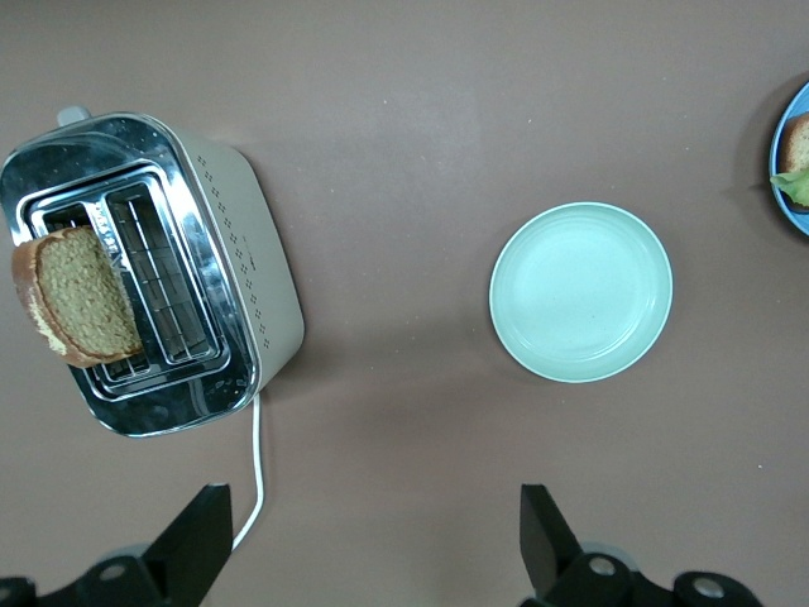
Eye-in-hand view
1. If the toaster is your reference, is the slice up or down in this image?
down
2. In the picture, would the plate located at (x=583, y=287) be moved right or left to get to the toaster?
left
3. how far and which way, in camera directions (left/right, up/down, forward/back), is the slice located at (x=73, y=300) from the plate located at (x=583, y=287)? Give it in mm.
left: 443 mm / down: 18 mm / back: 193 mm
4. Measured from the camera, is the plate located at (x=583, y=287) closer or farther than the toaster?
farther
